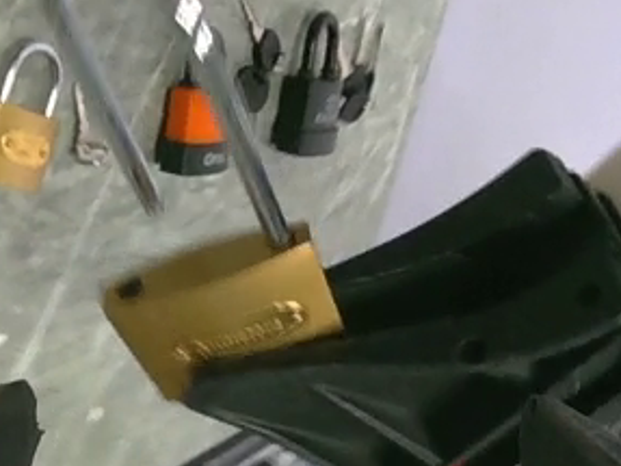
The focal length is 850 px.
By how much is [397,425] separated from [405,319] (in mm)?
31

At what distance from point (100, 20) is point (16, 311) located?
0.130 meters

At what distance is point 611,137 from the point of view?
0.788m

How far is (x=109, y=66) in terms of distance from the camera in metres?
0.379

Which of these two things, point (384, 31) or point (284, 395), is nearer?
point (284, 395)

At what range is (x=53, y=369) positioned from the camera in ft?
1.344

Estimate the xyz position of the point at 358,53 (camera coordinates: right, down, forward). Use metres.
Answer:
(0.035, -0.129, 0.630)

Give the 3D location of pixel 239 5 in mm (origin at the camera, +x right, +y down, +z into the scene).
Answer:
(-38, -120, 464)

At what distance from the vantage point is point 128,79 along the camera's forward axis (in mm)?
395

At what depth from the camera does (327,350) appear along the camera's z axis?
9.00 inches

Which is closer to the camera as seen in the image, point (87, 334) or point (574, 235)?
point (574, 235)

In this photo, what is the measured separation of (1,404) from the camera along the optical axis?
131 mm

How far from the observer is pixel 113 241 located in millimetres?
424

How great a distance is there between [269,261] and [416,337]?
0.048 m

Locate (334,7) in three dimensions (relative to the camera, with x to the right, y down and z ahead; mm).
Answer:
(16, -147, 572)

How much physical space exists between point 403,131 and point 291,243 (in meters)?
0.594

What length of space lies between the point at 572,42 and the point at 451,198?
7.13 inches

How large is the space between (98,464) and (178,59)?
231 mm

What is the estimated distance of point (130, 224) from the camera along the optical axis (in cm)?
43.3

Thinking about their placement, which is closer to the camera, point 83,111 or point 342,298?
point 342,298

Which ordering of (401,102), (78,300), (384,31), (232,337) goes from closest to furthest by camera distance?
(232,337) < (78,300) < (384,31) < (401,102)

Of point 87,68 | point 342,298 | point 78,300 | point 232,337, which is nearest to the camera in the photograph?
point 232,337

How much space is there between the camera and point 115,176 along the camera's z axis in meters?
0.409
